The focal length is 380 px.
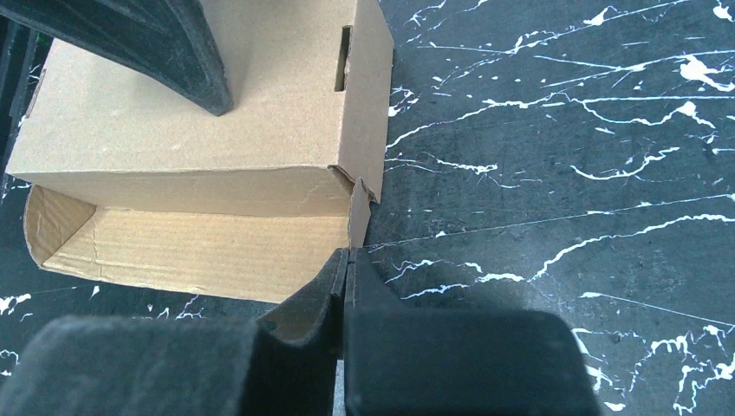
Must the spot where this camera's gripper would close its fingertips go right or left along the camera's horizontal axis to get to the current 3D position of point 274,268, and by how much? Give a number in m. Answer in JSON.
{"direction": "left", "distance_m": 0.037}

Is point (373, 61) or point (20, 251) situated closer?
point (373, 61)

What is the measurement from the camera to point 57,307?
222 millimetres

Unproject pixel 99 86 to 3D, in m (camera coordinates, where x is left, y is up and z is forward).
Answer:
(0.130, 0.061, 0.179)

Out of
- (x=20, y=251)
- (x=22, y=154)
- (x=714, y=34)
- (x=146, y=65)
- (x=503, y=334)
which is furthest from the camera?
(x=20, y=251)

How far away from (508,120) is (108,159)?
0.593ft

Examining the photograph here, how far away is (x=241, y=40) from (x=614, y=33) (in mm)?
168

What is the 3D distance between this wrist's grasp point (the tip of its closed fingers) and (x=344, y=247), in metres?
0.023

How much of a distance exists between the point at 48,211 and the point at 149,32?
0.138m

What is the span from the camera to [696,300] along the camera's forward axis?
13.5 cm

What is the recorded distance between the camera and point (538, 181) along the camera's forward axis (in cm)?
16.2

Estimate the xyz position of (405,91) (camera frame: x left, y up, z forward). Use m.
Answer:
(-0.019, 0.062, 0.193)

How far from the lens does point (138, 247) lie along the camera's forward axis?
204 mm

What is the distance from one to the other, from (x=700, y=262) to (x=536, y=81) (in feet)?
0.324

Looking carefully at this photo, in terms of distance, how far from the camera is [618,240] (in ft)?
0.485

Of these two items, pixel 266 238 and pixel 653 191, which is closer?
pixel 653 191

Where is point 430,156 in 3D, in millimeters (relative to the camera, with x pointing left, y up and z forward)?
(-30, 26, 180)

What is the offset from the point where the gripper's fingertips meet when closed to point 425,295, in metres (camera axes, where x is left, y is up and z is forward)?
(-0.033, -0.019, 0.014)

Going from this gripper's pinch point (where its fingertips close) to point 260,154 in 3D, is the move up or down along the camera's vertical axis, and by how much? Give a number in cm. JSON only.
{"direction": "up", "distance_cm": 3.9}

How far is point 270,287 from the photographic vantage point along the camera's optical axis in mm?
178

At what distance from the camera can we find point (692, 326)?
134 millimetres

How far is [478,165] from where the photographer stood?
0.564ft

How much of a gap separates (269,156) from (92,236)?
146 millimetres

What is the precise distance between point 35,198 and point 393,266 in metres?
0.191

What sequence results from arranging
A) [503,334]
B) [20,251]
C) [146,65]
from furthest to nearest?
[20,251] → [146,65] → [503,334]

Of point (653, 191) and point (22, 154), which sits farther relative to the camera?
point (22, 154)

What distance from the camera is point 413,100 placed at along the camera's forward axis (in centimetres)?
19.1
